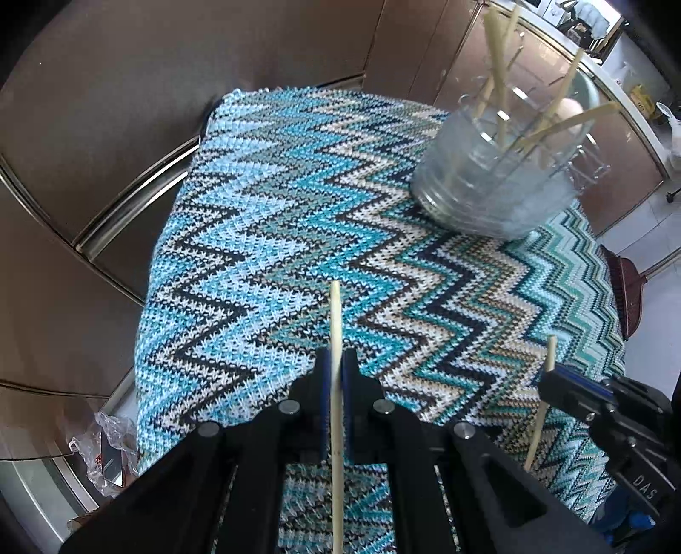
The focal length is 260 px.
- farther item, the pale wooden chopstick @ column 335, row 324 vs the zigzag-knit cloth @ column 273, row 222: the zigzag-knit cloth
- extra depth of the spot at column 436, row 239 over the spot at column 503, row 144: 3 in
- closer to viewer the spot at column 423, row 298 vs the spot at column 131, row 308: the spot at column 423, row 298
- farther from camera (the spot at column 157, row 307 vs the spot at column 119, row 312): the spot at column 119, row 312
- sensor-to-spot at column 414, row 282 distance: 7 in
